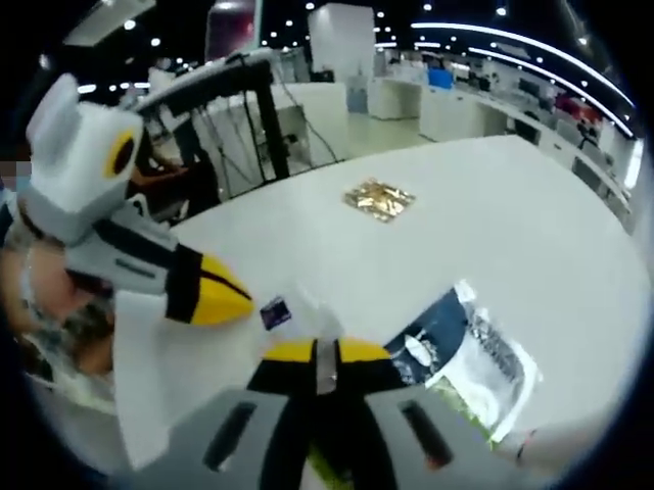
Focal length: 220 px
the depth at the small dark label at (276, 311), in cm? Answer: 14.6 centimetres
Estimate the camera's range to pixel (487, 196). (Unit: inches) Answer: 8.8 inches
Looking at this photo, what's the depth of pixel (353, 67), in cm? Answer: 260.7 centimetres
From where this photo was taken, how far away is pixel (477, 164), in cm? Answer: 29.0 centimetres
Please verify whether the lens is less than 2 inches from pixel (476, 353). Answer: No
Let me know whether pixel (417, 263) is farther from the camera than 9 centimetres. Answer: Yes
